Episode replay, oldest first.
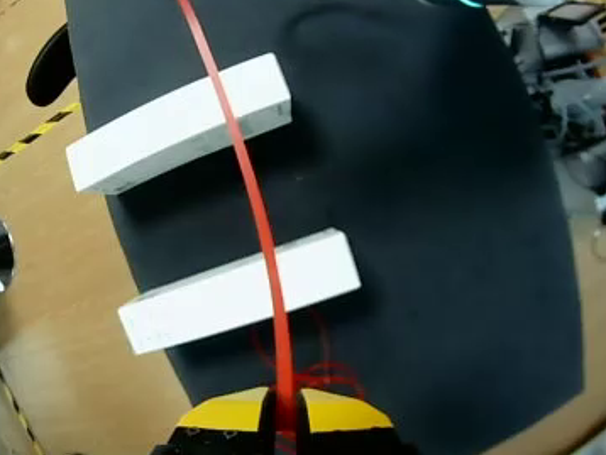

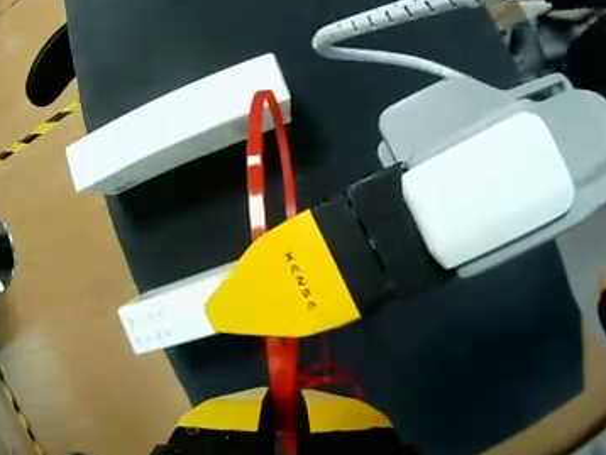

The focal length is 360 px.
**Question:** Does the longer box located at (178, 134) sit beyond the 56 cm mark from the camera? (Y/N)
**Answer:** N

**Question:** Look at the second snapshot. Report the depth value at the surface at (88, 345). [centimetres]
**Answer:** The z-distance from the camera to the surface at (88, 345) is 127.6 cm.

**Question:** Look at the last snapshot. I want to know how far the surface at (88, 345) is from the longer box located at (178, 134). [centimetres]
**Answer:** The estimated distance from the longer box located at (178, 134) to the surface at (88, 345) is 133.6 cm.

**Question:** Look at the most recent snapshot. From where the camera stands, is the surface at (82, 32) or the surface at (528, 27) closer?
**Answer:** Comparing the surface at (82, 32) with the surface at (528, 27), the nearer to the camera is the surface at (82, 32).

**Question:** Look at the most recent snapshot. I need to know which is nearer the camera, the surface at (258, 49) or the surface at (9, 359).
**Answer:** From the camera's viewpoint, the closer of the surface at (258, 49) and the surface at (9, 359) is the surface at (258, 49).

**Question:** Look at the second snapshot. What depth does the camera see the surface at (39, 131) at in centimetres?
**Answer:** In camera coordinates, the surface at (39, 131) has a depth of 122.5 cm.

